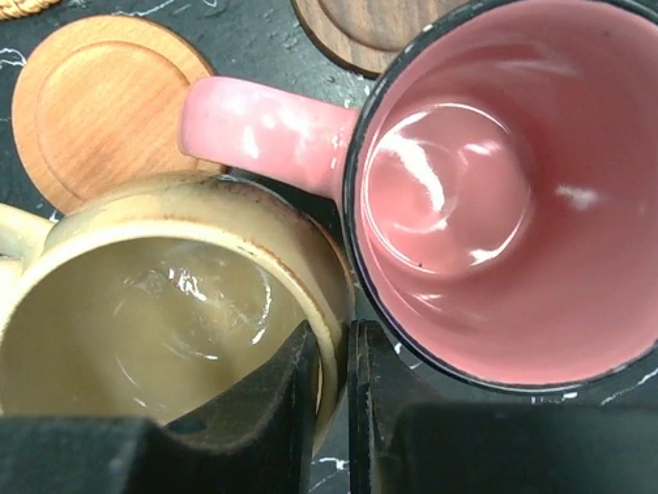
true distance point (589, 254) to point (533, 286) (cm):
2.1
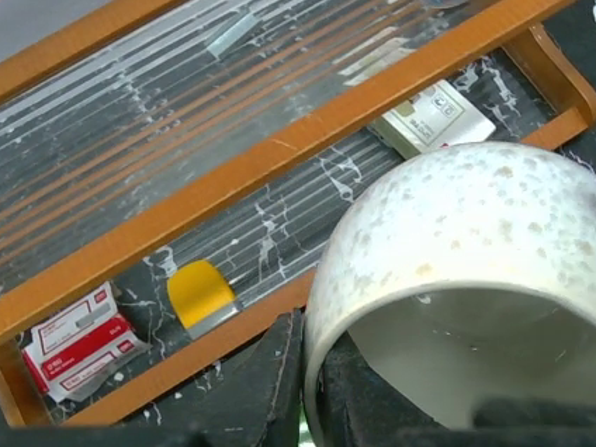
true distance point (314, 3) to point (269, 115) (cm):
7.4
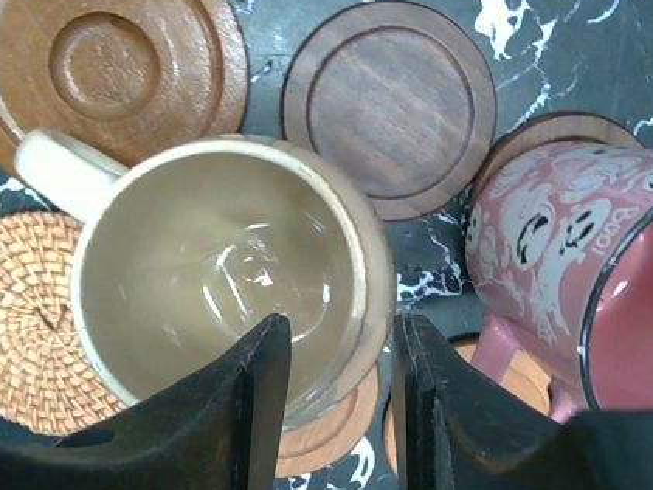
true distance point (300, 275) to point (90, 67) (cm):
11.7
